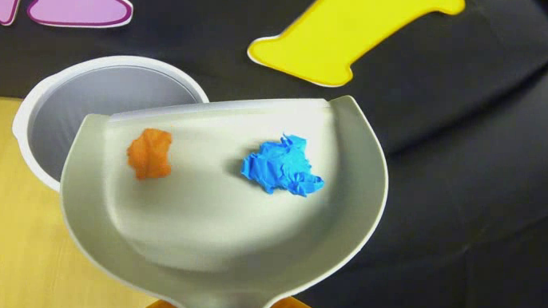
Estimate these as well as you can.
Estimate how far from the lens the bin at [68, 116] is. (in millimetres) around 255 mm
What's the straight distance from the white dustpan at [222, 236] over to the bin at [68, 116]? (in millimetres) around 285 mm
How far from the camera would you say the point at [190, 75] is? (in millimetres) around 342 mm
